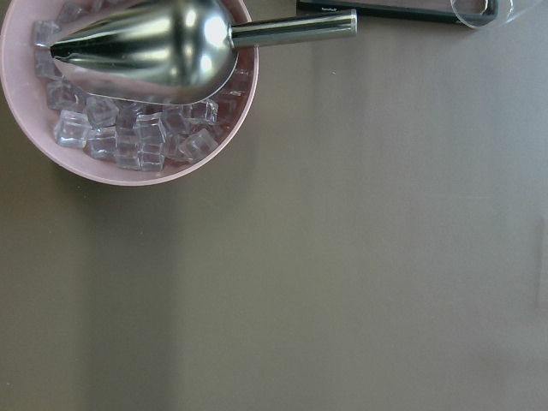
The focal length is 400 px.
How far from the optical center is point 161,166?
1.182 feet

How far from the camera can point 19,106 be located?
31.0cm

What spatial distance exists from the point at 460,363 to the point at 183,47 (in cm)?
42.0

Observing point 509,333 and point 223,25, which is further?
point 509,333

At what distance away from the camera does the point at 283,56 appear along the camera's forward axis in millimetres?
414

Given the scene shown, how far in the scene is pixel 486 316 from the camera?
434 millimetres

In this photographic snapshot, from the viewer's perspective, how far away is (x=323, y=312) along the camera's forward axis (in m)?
0.420

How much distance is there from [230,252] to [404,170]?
0.671 ft

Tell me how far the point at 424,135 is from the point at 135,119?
29.4 cm

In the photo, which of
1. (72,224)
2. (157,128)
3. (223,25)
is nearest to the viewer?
(223,25)

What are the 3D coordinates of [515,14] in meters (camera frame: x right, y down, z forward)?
(0.264, -0.208, 0.432)

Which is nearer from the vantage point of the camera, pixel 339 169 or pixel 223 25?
pixel 223 25

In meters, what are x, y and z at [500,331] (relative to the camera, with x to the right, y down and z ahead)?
(0.248, 0.141, 0.435)

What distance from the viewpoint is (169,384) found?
407 millimetres

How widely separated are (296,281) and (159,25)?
270 millimetres

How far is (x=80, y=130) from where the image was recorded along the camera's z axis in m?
0.339

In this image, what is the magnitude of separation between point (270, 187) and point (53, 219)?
220 mm

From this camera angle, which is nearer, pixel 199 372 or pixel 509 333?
pixel 199 372

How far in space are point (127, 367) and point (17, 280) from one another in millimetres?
140

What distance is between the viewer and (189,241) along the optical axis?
0.408 metres

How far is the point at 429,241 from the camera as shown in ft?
1.405

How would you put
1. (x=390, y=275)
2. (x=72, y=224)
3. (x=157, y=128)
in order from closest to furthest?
(x=157, y=128) → (x=72, y=224) → (x=390, y=275)

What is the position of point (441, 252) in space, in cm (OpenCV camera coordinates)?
(18.0, 5.2, 42.9)
